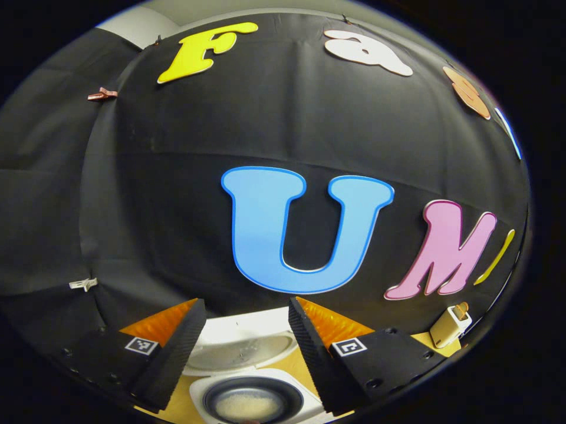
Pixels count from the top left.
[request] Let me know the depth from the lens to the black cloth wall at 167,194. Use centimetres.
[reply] 40.0 cm.
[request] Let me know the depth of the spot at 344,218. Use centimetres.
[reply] 35.9 cm.
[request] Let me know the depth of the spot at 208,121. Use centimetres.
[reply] 34.7 cm.
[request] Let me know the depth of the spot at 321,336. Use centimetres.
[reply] 8.3 cm.
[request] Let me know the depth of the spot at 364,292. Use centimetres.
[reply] 40.5 cm.
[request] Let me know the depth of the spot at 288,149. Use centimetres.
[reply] 34.3 cm.
